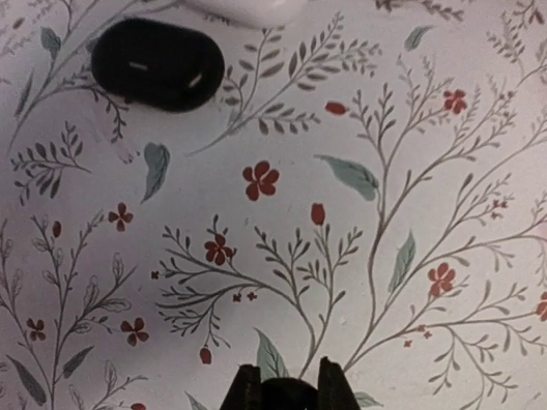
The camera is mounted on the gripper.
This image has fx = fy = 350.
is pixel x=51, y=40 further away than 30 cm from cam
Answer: no
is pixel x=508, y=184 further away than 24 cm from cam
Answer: no
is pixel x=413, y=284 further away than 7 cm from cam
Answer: yes
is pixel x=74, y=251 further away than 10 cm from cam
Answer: yes
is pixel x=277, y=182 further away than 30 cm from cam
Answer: no
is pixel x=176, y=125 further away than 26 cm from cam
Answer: no
